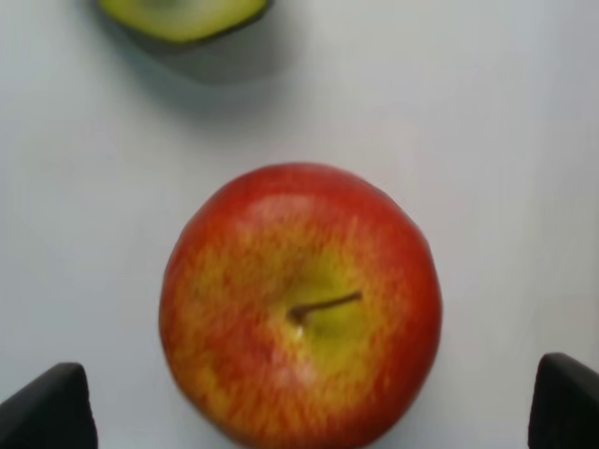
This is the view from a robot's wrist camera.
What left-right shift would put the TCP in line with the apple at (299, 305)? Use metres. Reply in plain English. Compared with the fingertips, the apple at (299, 305) sits off to the side by 0.004m left.
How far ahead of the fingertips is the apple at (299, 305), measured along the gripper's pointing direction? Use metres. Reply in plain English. Along the gripper's pointing direction, the apple at (299, 305) lies ahead of the fingertips by 0.024m.
